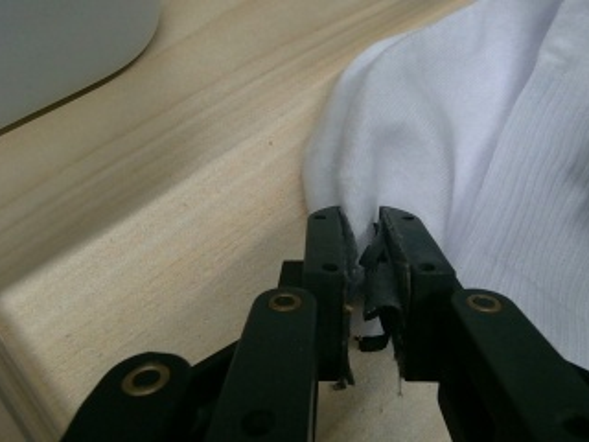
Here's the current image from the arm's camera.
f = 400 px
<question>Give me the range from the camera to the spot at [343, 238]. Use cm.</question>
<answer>8.8 cm</answer>
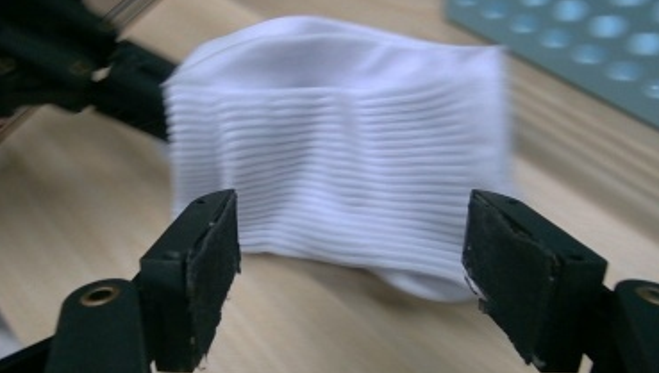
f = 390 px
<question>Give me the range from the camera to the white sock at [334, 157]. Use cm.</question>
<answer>17.1 cm</answer>
